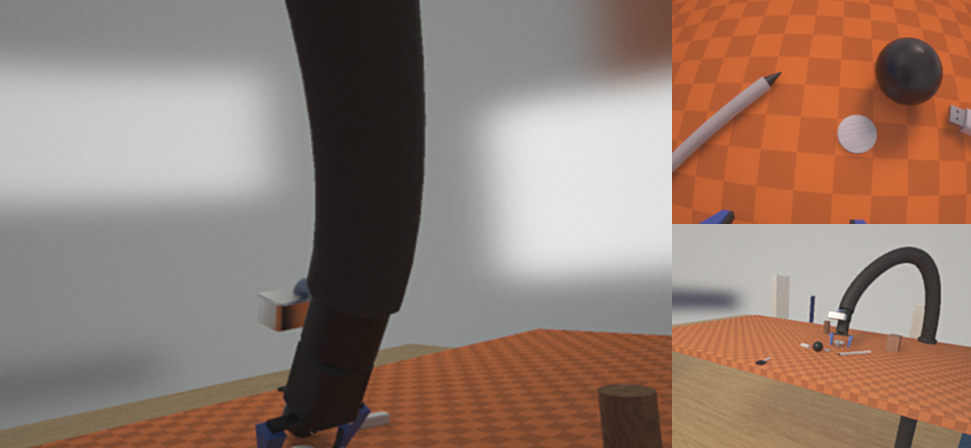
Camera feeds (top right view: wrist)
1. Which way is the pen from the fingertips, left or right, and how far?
The lateral offset of the pen from the gripper fingertips is 5.6 cm left.
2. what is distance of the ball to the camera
As far as I can tell, the ball is 9.3 cm from the camera.
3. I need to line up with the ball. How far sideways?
Relative to the jaws, the side-to-side position of the ball is 5.9 cm right.
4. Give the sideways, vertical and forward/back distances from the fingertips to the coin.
The end effector reaches the coin with its fingertips after moving 3.6 cm right, 3.8 cm up and 2.9 cm forward.
